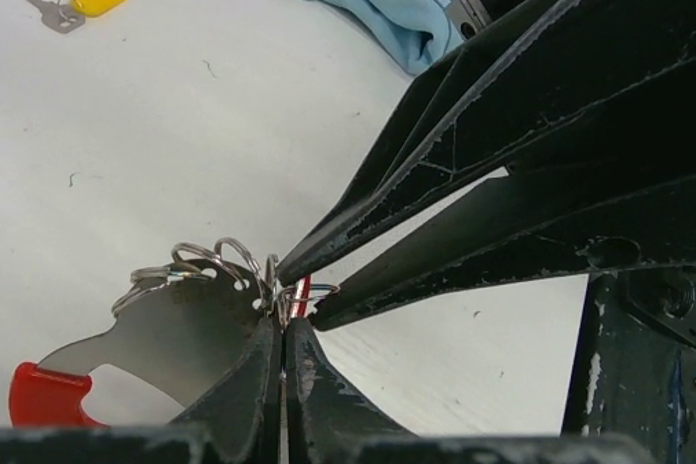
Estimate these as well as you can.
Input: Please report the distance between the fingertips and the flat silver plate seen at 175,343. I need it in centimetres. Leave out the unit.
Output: 3.0
